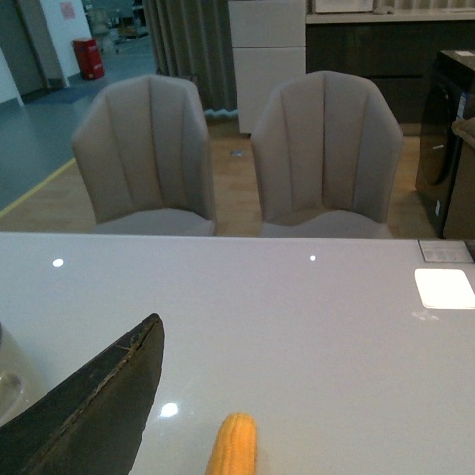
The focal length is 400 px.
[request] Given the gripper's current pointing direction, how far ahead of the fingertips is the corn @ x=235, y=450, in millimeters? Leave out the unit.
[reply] 142
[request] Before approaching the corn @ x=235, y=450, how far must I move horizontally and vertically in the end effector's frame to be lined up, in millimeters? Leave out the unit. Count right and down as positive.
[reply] -63, 281
